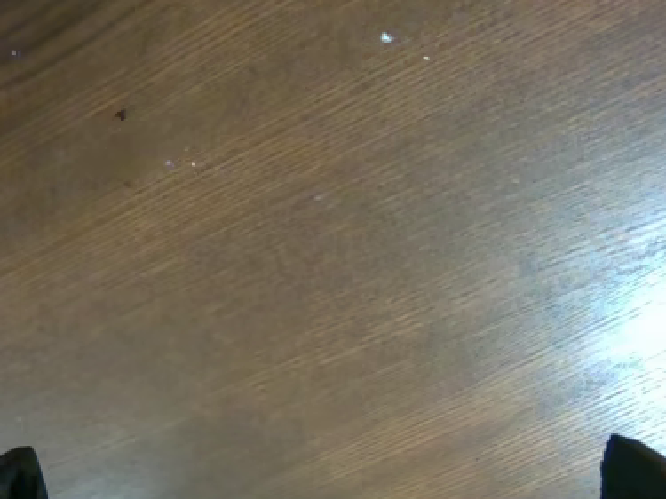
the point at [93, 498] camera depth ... 30.1 centimetres
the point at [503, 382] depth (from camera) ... 28.0 centimetres
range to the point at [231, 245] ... 26.9 centimetres
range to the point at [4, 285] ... 27.6 centimetres
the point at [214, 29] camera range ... 24.8 centimetres
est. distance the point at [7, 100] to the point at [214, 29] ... 10.1 centimetres
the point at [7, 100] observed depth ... 25.7 centimetres
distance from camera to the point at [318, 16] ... 24.7 centimetres
